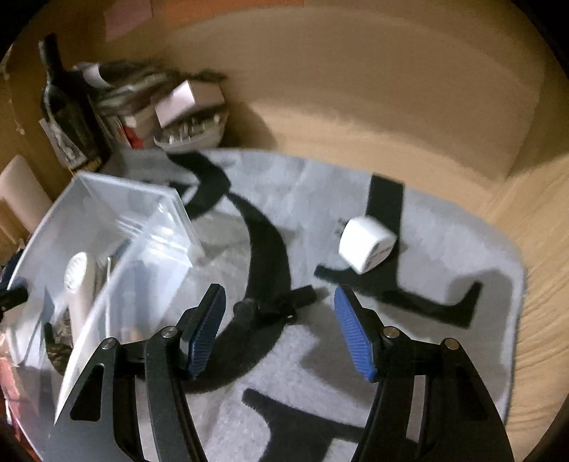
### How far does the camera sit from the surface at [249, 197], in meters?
~0.225 m

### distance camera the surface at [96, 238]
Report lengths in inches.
~7.9 in

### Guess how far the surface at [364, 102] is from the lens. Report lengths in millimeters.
~215 mm

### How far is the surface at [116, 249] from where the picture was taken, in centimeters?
~19.0 cm

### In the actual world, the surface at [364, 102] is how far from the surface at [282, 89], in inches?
~4.1 in

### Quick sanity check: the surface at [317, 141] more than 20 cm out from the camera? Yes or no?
yes

